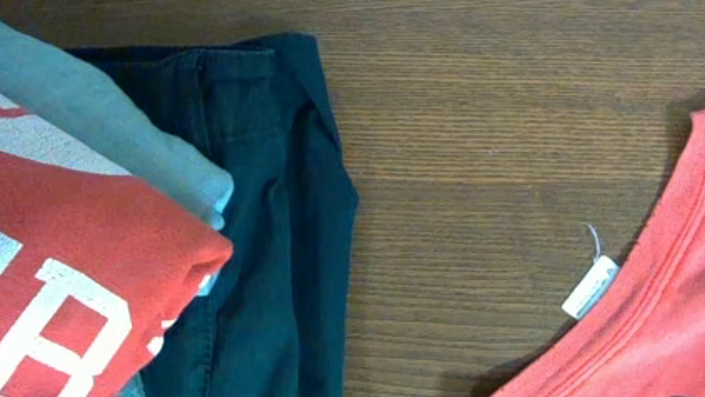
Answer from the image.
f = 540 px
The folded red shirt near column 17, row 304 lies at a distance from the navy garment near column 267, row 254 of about 97 mm.
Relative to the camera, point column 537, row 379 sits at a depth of 244 mm.
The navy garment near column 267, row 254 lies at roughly 245 mm from the camera.
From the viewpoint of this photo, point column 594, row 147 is 262 mm away.
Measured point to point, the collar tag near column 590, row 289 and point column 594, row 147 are 70 mm apart.
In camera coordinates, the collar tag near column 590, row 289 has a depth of 250 mm.
